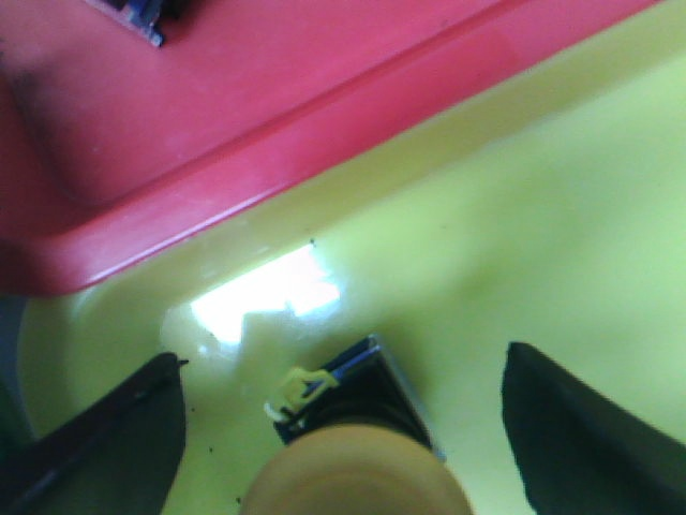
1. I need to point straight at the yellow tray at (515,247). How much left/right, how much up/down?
48 mm right, then 18 mm up
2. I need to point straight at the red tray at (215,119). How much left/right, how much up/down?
38 mm left, then 52 mm up
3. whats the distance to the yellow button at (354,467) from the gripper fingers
39 mm
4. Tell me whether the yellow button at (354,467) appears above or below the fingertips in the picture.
below
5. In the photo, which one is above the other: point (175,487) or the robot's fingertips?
the robot's fingertips
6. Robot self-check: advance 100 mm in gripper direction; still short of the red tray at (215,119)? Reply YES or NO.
NO
